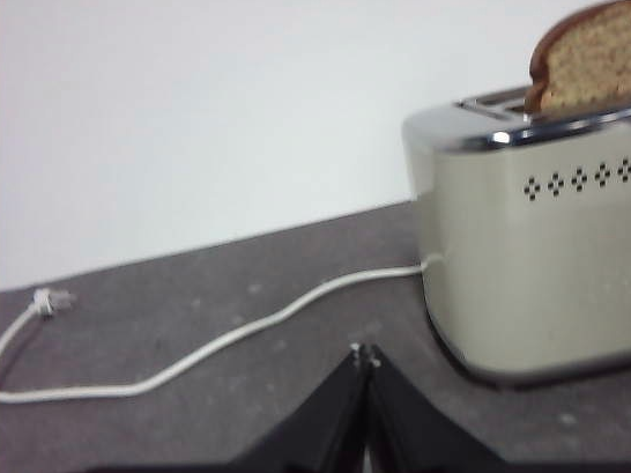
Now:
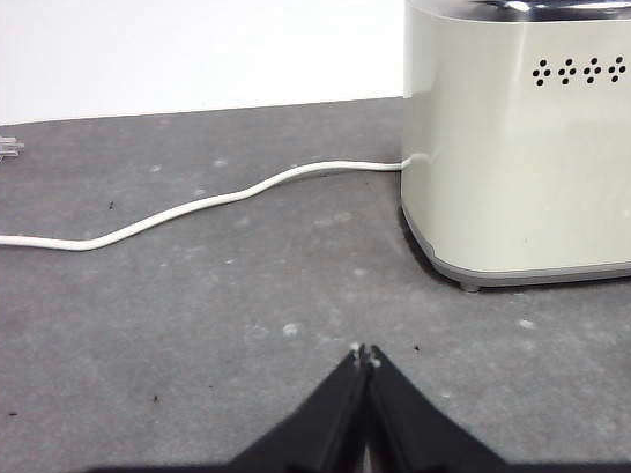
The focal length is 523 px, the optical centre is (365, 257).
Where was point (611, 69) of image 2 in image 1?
[597, 176]
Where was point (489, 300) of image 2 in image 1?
[527, 397]
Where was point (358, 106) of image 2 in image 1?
[376, 215]
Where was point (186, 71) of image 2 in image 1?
[217, 206]
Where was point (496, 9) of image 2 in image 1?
[482, 144]
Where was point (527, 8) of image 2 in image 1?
[510, 139]
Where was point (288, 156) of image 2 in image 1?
[317, 273]
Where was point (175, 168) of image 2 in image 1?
[213, 299]
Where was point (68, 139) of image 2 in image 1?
[115, 284]
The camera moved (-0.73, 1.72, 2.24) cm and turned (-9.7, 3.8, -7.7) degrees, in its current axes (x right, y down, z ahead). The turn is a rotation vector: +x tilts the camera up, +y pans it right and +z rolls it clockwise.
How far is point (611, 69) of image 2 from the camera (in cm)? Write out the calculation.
In image 1: (597, 176)
Lens distortion: small
With the camera's turn undone = (597, 176) rotated by (9.7, -3.8, 7.7) degrees = (579, 116)
Disparity in y = 116 - 69 = 47 px
Pixels from centre = 116 - 257 = -141 px
Depth = (focal length × move down - pixels from centre × move ahead) / disparity = (523 × 1.72 - (-141) × 2.24) / 47 = (899.56 - (-315.84)) / 47 = 1215.4 / 47 = 25.9 cm
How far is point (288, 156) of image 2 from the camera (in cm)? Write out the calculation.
In image 1: (317, 273)
Lens distortion: small
With the camera's turn undone = (317, 273) rotated by (9.7, -3.8, 7.7) degrees = (285, 175)
Disparity in y = 175 - 156 = 19 px
Pixels from centre = 175 - 257 = -82 px
Depth = (focal length × move down - pixels from centre × move ahead) / disparity = (523 × 1.72 - (-82) × 2.24) / 19 = (899.56 - (-183.68)) / 19 = 1083.24 / 19 = 57.0 cm
